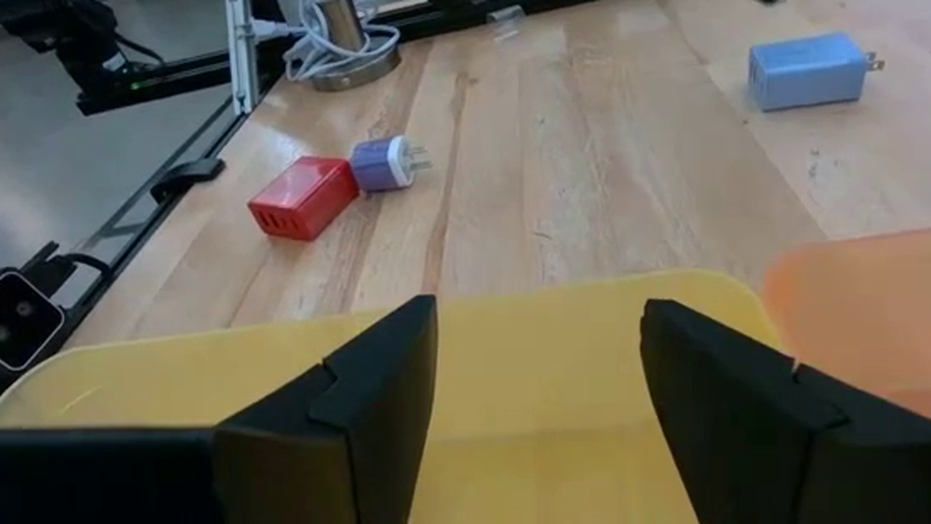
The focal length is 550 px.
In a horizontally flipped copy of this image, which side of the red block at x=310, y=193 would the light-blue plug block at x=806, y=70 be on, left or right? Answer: left
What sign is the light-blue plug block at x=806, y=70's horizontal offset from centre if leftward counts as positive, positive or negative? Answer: negative
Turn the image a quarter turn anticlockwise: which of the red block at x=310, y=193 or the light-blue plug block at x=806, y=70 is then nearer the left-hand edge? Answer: the light-blue plug block
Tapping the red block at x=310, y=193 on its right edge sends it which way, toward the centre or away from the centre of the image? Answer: away from the centre
